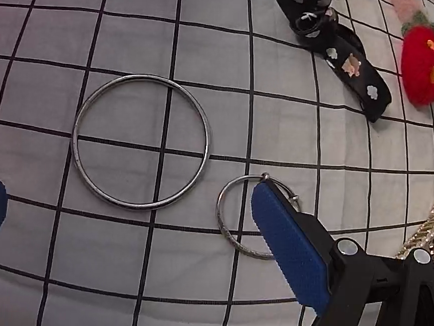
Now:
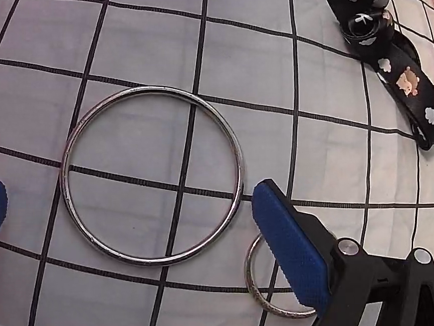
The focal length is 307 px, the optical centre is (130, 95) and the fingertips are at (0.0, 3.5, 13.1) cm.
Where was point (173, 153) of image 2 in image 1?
[156, 124]
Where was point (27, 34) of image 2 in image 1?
[39, 37]
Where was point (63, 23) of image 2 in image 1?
[67, 29]
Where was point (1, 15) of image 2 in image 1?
[17, 23]
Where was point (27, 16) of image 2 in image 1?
[39, 24]
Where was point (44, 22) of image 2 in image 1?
[52, 28]
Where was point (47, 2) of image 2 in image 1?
[54, 12]
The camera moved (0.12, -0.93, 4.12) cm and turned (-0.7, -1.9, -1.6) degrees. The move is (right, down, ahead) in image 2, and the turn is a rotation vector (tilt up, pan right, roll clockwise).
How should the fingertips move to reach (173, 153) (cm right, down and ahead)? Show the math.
In image 1: (156, 124)
Lens distortion: small
Without the rotation = (156, 124) rotated by (0.7, 1.9, 1.6) degrees = (165, 121)
Shift in y = 121 - 153 = -32 px
Pixels from centre = 121 - 95 = 26 px
Depth = (focal length · move down - pixels from centre · move ahead) / shift = (307 · (-0.93) - 26 · 4.12) / (-32) = (-285.51 - 107.12) / (-32) = -392.63 / (-32) = 12.3 cm
Right of the camera = (x - centre x) · depth / focal length = (173 - 130) · 12.3 / 307 = 1.7 cm
Down from the camera = (y - centre y) · depth / focal length = (153 - 95) · 12.3 / 307 = 2.3 cm
Offset = (right, down, depth) - fingertips = (1.7, 2.3, 12.3) - (0.0, 3.5, 13.1) = (1.7, -1.2, -0.8) cm
Is that point where the fingertips would close? maybe
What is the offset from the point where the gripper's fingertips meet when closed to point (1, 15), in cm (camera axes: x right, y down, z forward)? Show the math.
In image 1: (17, 23)
Lens distortion: too large to triangulate
Depth ≈ 14.2 cm
Right of the camera ≈ -6.6 cm
Down from the camera ≈ -4.1 cm
Offset = (right, down, depth) - fingertips = (-6.6, -4.1, 14.2) - (0.0, 3.5, 13.1) = (-6.6, -7.6, 1.1) cm
Is that point where the fingertips would close? no
